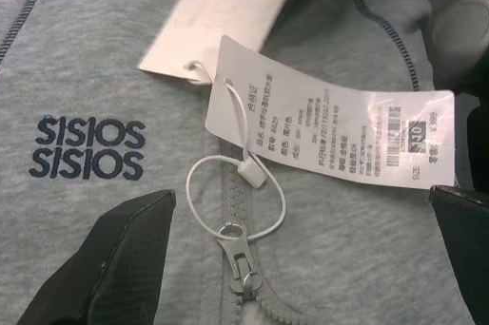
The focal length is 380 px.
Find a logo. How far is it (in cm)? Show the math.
Pixel: (78, 148)
Opposite edges: (41, 146), (138, 149)
Size in pixels = √((138 - 41)² + (149 - 146)²) = 97 px
Real size ≈ 3.5 cm
Distance from the camera = focal length × real size / size in pixels = 380 × 3.5 / 97 = 13.7 cm
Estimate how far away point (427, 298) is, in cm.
13.7
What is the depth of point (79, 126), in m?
0.143
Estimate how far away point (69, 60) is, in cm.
15.3
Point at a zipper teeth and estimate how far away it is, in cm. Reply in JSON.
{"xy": [279, 313], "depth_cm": 12.4}
